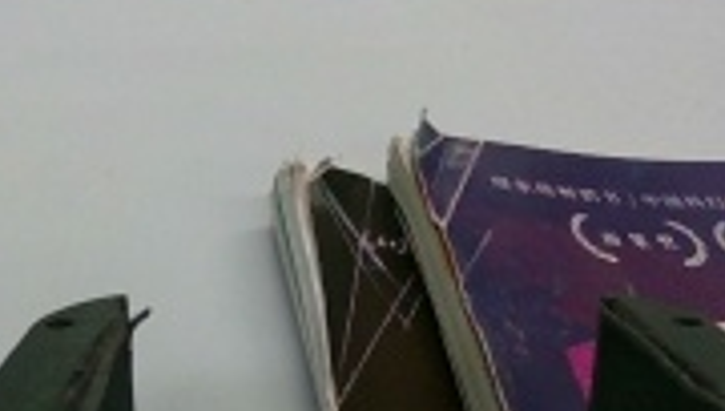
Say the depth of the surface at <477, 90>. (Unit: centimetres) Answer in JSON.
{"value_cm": 25.1}
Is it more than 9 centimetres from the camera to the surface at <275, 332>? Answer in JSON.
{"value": true}
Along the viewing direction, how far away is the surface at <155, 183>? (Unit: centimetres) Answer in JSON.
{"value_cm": 19.8}
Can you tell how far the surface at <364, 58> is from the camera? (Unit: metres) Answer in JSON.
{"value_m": 0.258}
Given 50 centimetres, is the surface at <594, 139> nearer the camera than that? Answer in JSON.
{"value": true}
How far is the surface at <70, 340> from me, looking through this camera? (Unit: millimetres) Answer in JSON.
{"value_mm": 84}
